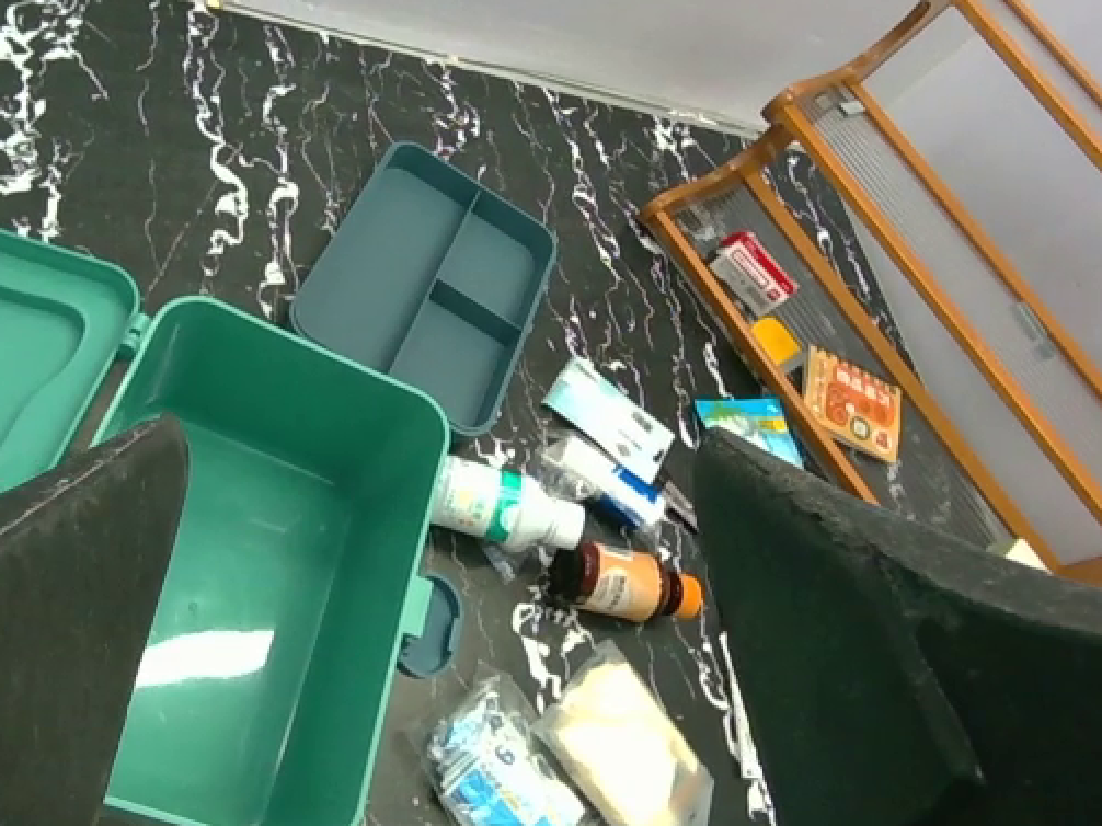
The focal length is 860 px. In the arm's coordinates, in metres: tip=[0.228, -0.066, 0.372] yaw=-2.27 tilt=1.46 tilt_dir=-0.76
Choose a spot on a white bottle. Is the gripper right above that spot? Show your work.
White bottle: pixel (507, 509)
Spot straight below the gripper: (108, 718)
Offset right in the picture ≈ 0.200 m
Offset up in the picture ≈ 0.126 m
Picture right, in the arm's axes = (cos(yaw), sin(yaw)) = (cos(-2.27), sin(-2.27)) = (-0.644, -0.765)
Picture up, in the arm's axes = (-sin(yaw), cos(yaw)) = (0.765, -0.644)
Move = offset right · picture right + offset up · picture up = 0.200 · (-0.644, -0.765) + 0.126 · (0.765, -0.644) = (-0.032, -0.234) m
New position = tip + move = (0.228, -0.066) + (-0.032, -0.234) = (0.196, -0.300) m
Length of the move = √((-0.032)² + (-0.234)²) = 0.236 m
Lined up (within 0.02 m)? 0.236 ≥ 0.02, so no
